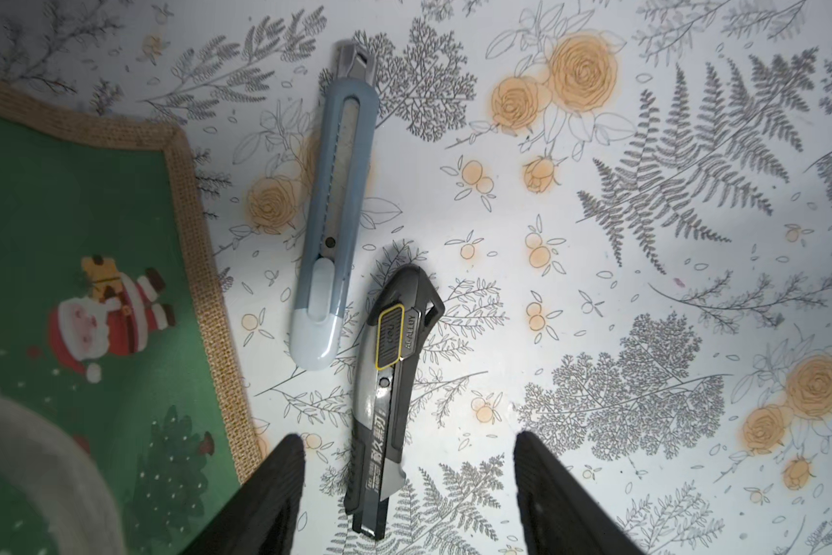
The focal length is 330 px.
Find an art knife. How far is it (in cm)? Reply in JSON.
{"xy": [352, 103], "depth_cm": 17.5}
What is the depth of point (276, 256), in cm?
18.8
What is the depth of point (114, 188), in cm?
15.1
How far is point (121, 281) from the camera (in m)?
0.142
